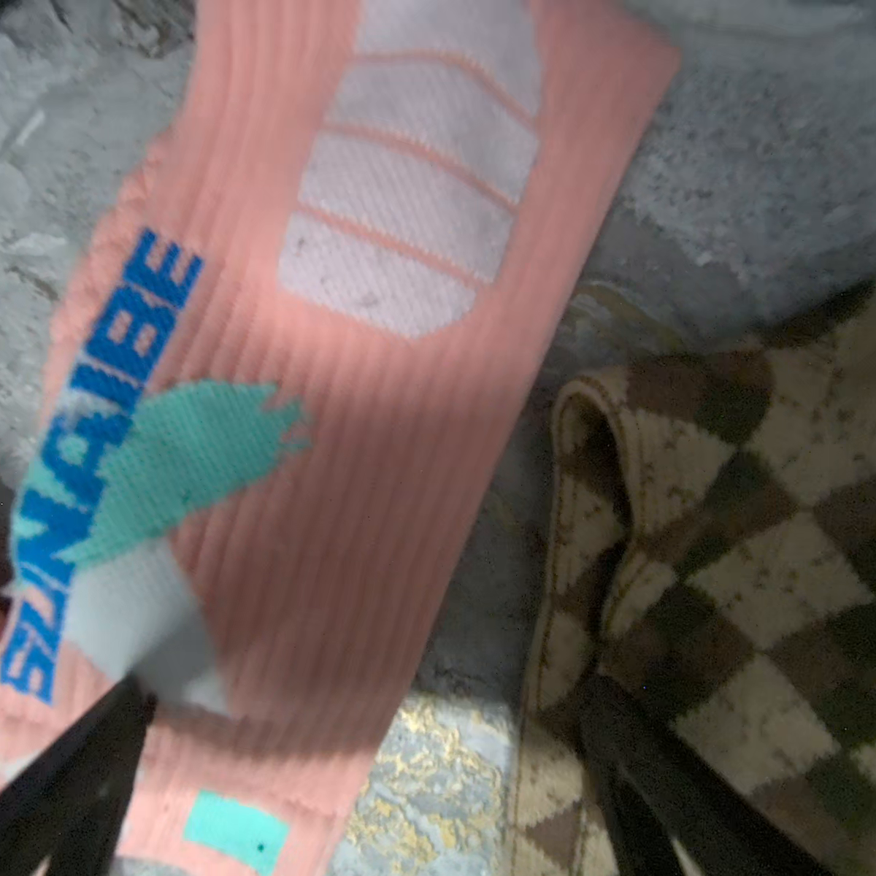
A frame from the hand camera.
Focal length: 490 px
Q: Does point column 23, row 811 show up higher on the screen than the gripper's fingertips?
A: No.
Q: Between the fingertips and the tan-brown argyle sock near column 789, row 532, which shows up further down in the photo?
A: In the photo, the fingertips appear further down.
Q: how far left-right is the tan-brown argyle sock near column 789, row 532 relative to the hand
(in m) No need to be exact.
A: Looks like 0.09m right.
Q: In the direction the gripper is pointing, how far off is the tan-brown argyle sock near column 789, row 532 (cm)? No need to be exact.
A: 2cm along the approach axis.
